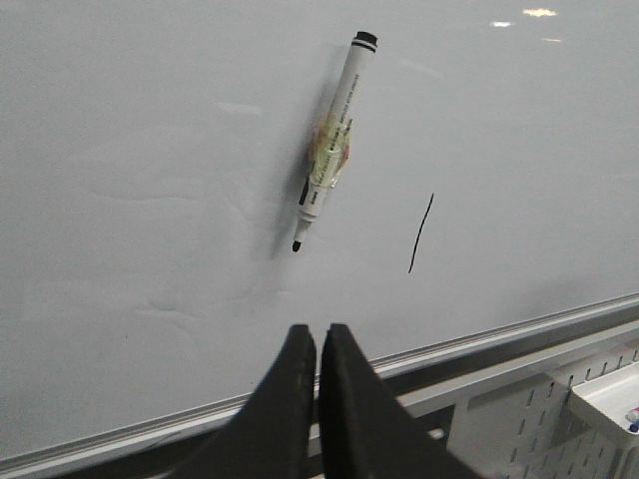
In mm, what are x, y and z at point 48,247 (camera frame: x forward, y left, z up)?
(247, 135, -14)

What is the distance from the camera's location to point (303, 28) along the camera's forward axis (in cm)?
28.2

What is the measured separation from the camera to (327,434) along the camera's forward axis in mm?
93

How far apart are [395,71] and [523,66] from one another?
13.0 cm

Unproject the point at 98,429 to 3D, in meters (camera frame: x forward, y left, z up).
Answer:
(0.294, 0.131, -0.124)

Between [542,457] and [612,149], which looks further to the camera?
[542,457]

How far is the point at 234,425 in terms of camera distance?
2.86 inches

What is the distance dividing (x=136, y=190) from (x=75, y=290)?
0.202 feet

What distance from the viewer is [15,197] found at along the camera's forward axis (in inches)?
9.16

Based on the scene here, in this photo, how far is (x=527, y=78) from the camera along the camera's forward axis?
397 mm

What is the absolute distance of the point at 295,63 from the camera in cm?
28.6

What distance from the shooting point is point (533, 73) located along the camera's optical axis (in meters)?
0.40

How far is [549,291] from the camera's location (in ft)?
1.69

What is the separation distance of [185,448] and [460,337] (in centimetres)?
25.8

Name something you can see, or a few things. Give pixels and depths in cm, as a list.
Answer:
- pen (329, 150): 29.9 cm
- stroke (418, 236): 38.6 cm

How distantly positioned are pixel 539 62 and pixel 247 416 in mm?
405

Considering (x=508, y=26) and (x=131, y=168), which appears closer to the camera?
(x=131, y=168)

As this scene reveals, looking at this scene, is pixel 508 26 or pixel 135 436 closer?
pixel 135 436
